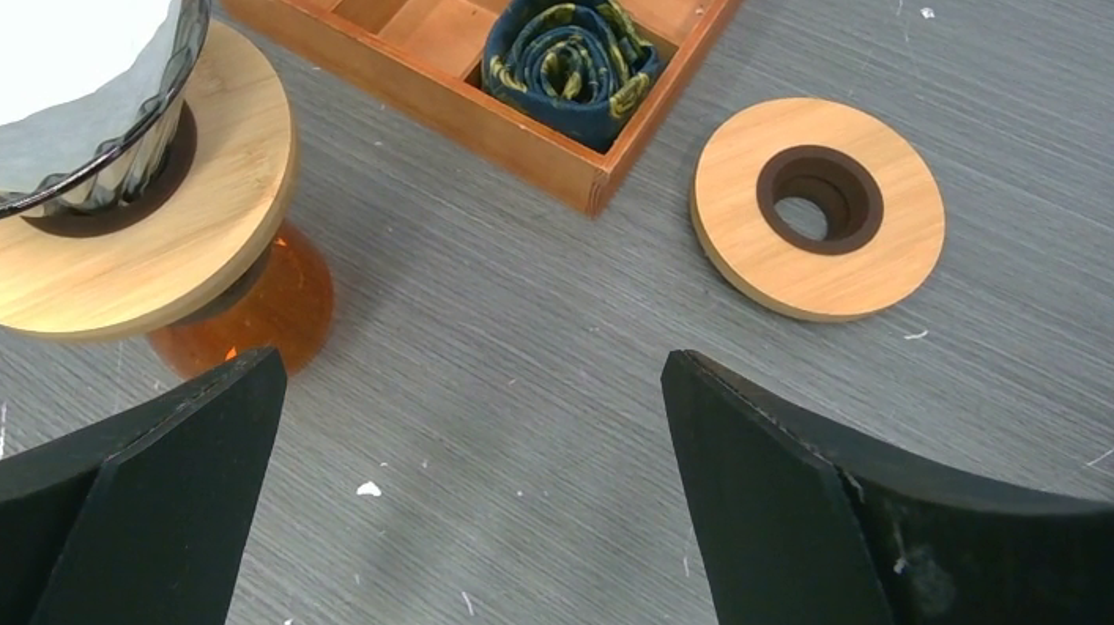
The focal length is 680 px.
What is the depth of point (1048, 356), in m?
0.324
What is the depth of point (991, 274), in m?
0.341
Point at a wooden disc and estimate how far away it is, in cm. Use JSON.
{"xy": [807, 148], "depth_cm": 34.1}
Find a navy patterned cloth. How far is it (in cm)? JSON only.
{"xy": [571, 65], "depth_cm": 35.5}
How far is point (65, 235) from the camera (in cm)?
20.2
